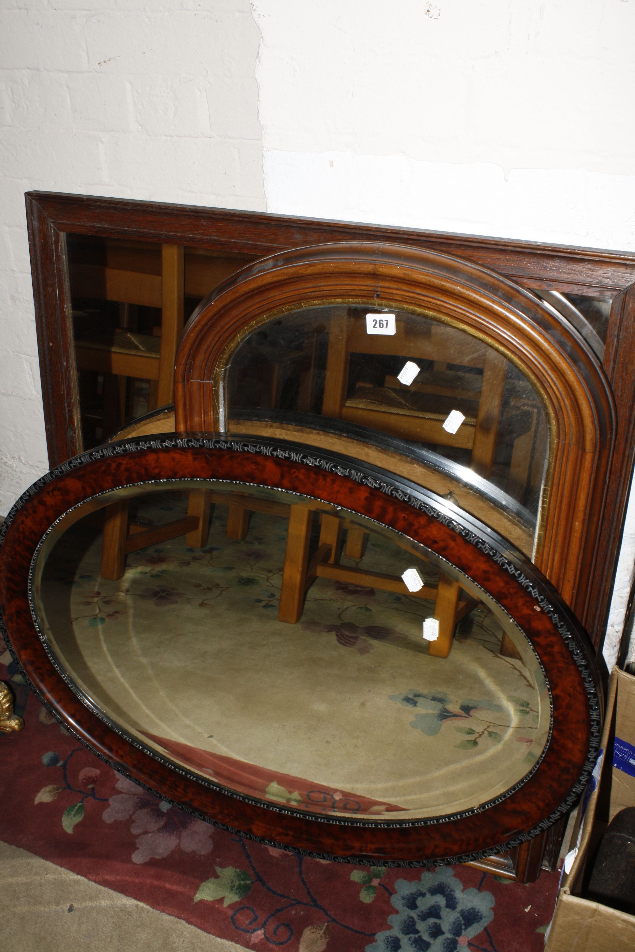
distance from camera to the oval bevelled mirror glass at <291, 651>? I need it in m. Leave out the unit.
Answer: 1.32
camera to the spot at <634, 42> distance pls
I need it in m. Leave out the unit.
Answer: 1.04
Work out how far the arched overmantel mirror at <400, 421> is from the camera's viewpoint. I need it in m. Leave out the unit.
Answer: 1.20
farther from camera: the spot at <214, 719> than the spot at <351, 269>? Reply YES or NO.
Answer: YES.
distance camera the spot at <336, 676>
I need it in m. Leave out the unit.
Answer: 1.29
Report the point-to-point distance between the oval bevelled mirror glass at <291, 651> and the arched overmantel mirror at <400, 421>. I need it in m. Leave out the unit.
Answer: 0.37
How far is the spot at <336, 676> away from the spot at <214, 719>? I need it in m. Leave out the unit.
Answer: 0.20
